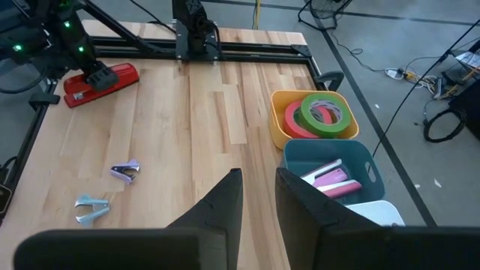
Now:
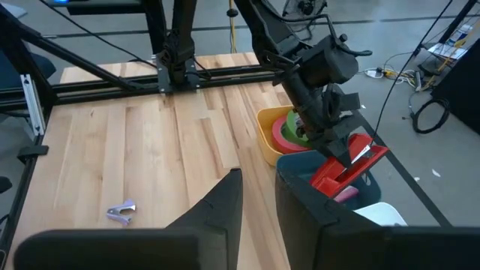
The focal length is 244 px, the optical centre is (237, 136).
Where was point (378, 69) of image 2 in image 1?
[399, 70]
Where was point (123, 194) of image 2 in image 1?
[128, 154]
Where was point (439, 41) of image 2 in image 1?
[469, 50]
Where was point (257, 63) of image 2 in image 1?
[278, 43]
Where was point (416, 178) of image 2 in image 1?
[417, 186]
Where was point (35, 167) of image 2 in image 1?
[45, 115]
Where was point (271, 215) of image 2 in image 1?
[271, 197]
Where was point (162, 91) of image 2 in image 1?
[179, 57]
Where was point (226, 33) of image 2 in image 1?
[251, 9]
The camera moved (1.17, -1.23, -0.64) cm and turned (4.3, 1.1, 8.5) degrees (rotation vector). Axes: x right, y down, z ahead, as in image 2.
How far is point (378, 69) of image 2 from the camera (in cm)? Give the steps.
Same point in image 1: (399, 70)
Lens distortion: small
Without the rotation = (399, 70) rotated by (-4.3, -1.1, -8.5) degrees = (379, 68)
Shift in x = 379 - 378 = 1 px, too small to triangulate
Depth by eye ≈ 246.5 cm
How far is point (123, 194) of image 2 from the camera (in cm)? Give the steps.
Same point in image 1: (128, 154)
Lens distortion: small
Without the rotation = (128, 154) rotated by (-4.3, -1.1, -8.5) degrees = (126, 189)
Shift in y = 189 - 194 = -5 px, too small to triangulate
Depth by eye ≈ 53.3 cm
